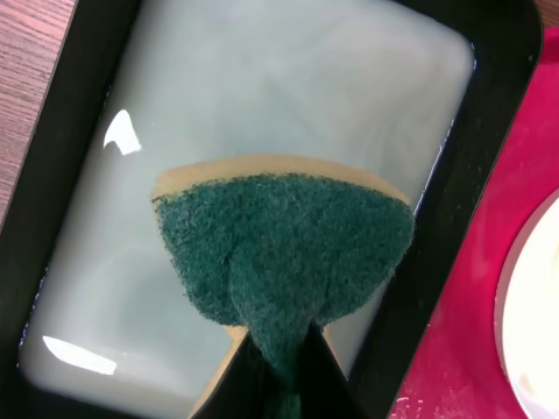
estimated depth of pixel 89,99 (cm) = 17.4
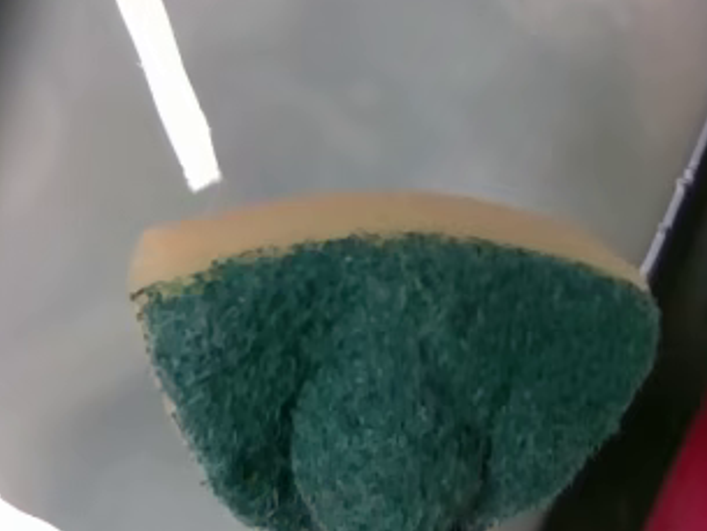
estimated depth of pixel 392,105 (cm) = 17.8
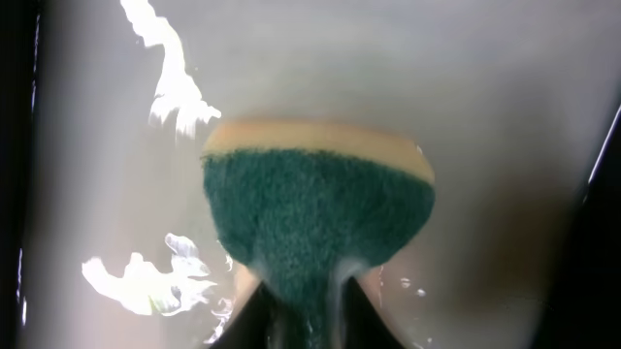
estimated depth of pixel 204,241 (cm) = 10.2
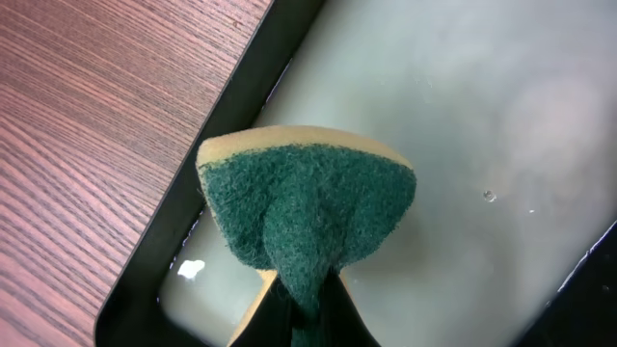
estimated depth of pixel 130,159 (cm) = 16.5
